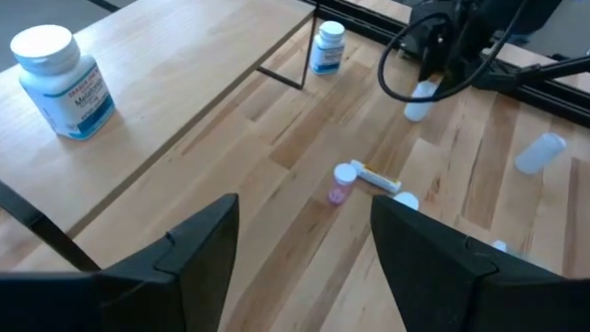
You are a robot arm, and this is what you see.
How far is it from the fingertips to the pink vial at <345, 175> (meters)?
0.283 meters away.
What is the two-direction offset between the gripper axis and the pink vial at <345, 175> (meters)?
Move the gripper 0.064 meters right and 0.099 meters down.
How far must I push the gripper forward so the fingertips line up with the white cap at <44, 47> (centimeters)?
Roughly 13.8 centimeters.
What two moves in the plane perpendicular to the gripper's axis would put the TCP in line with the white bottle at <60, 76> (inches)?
Go 6.8 inches left and 1.1 inches up.
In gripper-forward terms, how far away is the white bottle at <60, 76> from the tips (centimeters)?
Approx. 14.3 centimeters.
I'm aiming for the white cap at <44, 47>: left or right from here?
I'm going with left.
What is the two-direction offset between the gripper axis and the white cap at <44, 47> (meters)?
The sideways and vertical offset from the gripper's axis to the white cap at <44, 47> is 0.176 meters left and 0.049 meters up.
